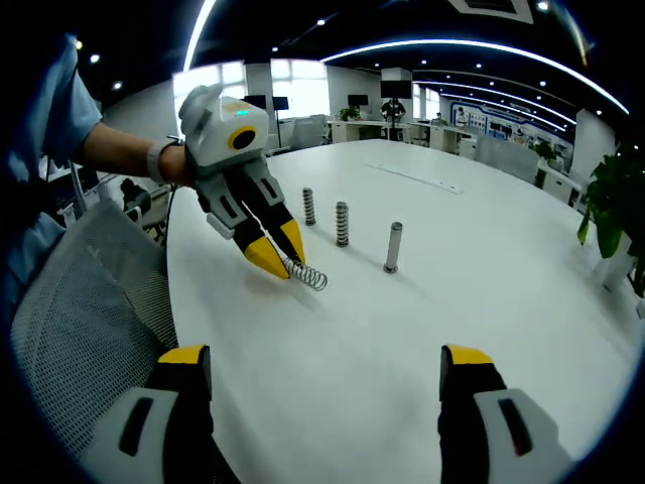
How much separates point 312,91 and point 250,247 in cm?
572.5

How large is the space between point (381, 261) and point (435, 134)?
518.3cm

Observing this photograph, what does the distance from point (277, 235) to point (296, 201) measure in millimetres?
218

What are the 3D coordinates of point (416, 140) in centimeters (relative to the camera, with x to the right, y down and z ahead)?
(232.5, -280.8, 464.5)

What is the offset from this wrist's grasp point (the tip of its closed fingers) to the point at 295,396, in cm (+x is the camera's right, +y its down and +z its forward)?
(-2.8, 5.0, 0.7)

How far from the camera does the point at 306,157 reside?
0.760 meters

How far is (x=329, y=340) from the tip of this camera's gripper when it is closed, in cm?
5.1

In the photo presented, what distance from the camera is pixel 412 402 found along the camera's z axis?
0.119 metres

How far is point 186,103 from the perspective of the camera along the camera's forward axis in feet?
0.383

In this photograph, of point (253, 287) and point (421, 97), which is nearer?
point (253, 287)

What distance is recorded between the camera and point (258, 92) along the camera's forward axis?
143.19 inches

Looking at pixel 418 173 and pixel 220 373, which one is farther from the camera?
pixel 418 173

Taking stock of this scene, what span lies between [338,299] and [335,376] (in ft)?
0.267

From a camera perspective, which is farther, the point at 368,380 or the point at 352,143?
the point at 352,143

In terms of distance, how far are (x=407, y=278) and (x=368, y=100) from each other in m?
6.414

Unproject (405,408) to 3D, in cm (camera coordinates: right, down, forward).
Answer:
(5.8, 11.8, 11.6)

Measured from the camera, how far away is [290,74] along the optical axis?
12.383 ft

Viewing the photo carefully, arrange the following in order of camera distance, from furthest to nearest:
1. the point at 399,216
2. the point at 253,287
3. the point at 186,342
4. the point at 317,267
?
the point at 399,216
the point at 317,267
the point at 253,287
the point at 186,342

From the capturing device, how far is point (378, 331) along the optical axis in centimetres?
17.7

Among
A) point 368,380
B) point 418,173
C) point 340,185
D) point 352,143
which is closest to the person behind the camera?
point 368,380

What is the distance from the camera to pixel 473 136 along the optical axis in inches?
134.04

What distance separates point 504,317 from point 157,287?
482 millimetres

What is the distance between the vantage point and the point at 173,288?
228mm

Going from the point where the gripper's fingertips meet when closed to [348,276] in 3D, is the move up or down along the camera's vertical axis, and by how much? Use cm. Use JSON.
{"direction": "up", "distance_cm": 3.1}

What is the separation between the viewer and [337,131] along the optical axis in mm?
3618

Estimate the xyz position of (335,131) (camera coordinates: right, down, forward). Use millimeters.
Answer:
(158, -2258, 3647)

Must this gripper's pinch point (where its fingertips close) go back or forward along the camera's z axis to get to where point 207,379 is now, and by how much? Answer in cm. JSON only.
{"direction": "back", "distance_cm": 4.5}
